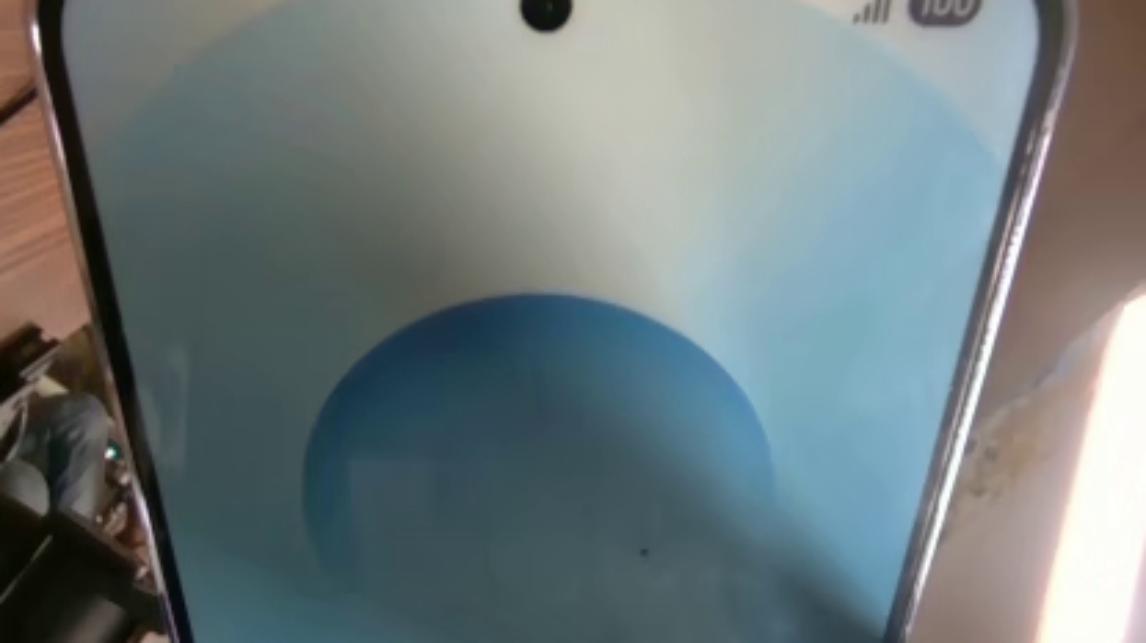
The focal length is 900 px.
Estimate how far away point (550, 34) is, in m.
0.062
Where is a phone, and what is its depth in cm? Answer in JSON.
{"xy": [548, 186], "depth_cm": 6.6}
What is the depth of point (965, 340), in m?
0.070
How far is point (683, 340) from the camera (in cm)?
7.1
